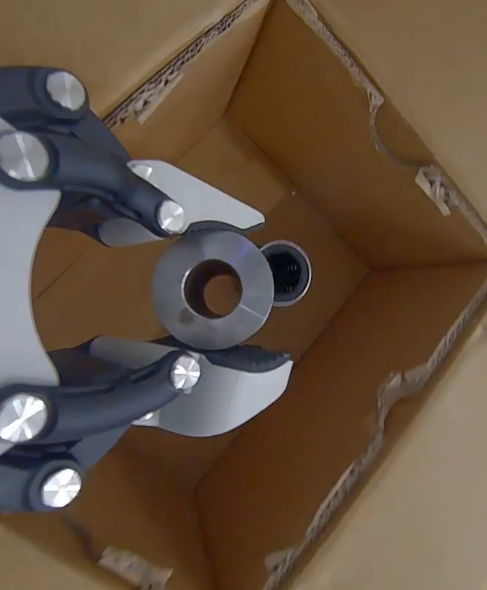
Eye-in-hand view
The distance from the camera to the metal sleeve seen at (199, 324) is 0.100 metres.
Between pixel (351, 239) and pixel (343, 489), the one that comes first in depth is pixel (343, 489).
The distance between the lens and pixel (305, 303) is 0.351 metres.
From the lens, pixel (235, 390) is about 0.091 metres away.
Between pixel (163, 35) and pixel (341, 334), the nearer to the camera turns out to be pixel (163, 35).
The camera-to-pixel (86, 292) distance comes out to 0.300 metres.
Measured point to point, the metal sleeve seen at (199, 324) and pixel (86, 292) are 0.234 metres apart.
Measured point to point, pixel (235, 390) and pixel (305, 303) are 0.268 metres apart.
